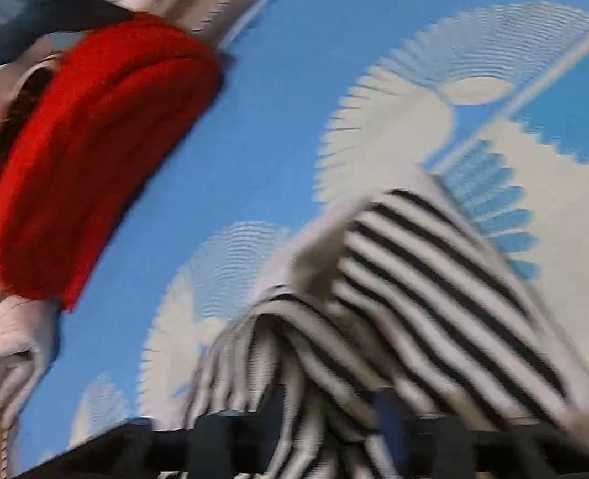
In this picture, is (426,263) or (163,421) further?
(163,421)

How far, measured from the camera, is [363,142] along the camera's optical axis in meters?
0.327

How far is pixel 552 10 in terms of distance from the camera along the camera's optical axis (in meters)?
0.242

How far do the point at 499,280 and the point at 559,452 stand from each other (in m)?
0.121

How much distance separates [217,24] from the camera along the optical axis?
89.3cm

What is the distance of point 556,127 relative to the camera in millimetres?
206

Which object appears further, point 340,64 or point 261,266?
point 340,64

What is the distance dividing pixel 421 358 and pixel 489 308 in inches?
1.62

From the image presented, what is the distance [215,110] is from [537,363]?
577 millimetres

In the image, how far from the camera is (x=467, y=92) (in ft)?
0.884

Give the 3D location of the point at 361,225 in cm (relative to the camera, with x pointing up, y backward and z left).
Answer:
(0.8, -23.7, -3.8)

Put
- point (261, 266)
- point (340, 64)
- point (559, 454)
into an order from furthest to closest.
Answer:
point (340, 64) > point (261, 266) > point (559, 454)

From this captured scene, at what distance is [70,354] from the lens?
67.3 cm

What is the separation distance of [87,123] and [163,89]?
0.127 meters

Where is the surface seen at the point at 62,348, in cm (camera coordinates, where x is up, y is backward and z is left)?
(-20.2, -73.5, 48.0)

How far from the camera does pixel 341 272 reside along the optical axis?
23.6cm

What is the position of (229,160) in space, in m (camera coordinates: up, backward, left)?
(0.095, -0.492, 0.078)

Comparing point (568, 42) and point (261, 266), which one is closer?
point (568, 42)

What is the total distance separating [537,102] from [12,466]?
4.181 ft

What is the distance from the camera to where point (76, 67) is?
1.989 feet

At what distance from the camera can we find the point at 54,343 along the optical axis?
2.548 ft

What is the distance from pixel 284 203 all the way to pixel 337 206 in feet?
0.231

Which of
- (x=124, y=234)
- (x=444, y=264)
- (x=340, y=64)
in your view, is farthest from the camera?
(x=124, y=234)
